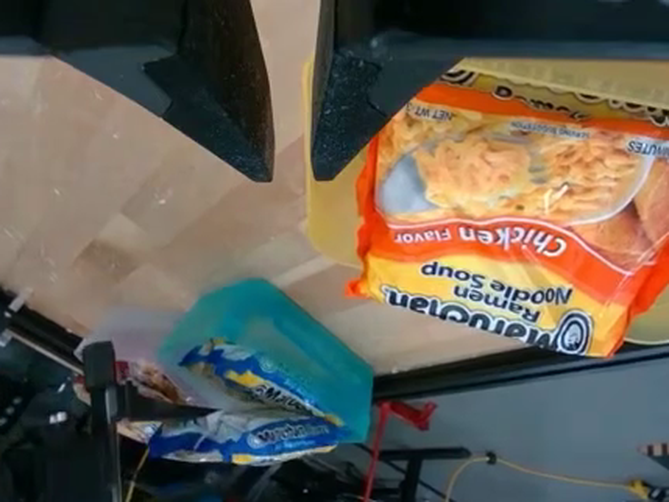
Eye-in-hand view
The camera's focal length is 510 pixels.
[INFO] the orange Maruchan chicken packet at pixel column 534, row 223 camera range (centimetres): 19.3
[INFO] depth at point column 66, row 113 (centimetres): 34.8
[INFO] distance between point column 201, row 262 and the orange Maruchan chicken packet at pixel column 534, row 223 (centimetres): 31.5
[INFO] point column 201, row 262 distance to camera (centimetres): 44.1
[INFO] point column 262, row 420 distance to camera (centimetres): 41.7
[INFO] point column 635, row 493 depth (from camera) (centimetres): 232.9
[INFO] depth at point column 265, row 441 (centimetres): 42.0
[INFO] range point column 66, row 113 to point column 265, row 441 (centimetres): 29.3
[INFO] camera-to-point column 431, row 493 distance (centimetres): 306.3
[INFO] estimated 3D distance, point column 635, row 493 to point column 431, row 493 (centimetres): 115.5
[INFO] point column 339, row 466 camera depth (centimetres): 329.7
